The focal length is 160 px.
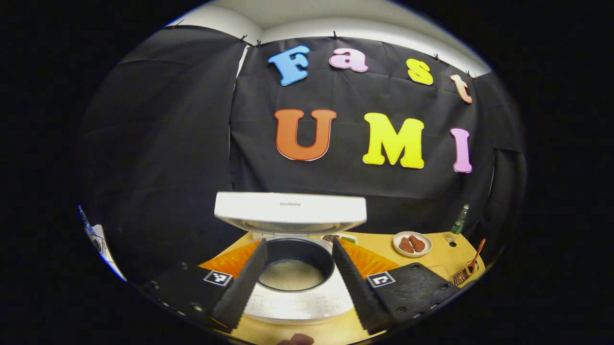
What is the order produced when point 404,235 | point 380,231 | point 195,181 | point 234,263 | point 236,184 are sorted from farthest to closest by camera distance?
1. point 236,184
2. point 380,231
3. point 195,181
4. point 404,235
5. point 234,263

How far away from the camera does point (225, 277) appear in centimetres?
6.1

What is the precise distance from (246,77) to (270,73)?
16.7 cm

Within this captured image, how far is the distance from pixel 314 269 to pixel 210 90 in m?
0.997

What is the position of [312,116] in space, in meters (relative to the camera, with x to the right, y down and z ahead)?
(0.025, -0.328, 0.706)

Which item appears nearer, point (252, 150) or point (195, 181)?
point (195, 181)

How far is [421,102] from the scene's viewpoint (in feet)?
1.774

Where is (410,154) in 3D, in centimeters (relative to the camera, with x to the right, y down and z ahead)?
(51.1, -11.8, 62.2)

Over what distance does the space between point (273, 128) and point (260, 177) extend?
0.991 feet

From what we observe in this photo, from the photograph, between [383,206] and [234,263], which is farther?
[383,206]

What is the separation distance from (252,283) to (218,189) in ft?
2.614

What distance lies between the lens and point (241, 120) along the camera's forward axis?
0.763 m

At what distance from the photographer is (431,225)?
2.072 feet

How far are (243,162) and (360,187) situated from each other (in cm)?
63.8

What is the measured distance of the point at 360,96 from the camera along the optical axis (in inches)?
25.16

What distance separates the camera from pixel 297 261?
352 mm

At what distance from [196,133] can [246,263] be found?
77.8 centimetres

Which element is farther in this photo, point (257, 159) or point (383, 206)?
point (257, 159)

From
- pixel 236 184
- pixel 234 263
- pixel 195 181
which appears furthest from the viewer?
pixel 236 184

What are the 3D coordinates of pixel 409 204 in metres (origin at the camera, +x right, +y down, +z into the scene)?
(0.528, 0.171, 0.650)

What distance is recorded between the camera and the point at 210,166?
2.272 feet

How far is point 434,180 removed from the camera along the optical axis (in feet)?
1.889

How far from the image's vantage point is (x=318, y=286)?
19.8cm
